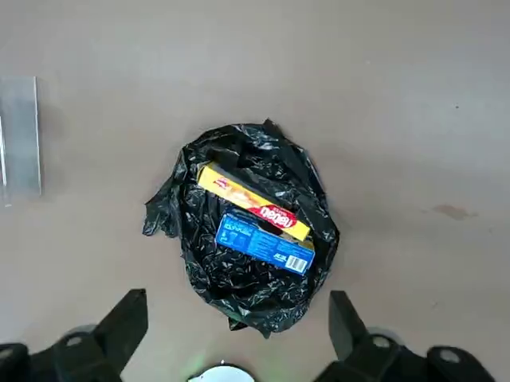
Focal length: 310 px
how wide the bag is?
36 cm.
